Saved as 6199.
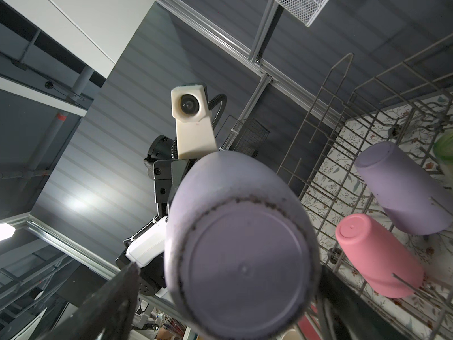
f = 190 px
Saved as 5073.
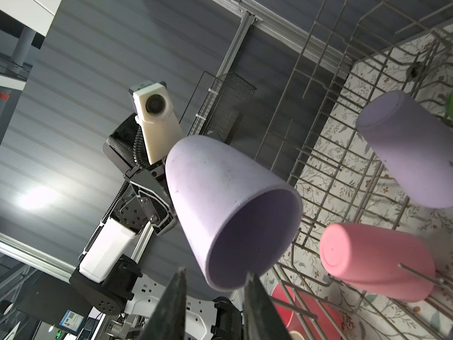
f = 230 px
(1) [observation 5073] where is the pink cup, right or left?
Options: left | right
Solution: right
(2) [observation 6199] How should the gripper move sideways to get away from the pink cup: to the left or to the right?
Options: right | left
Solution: left
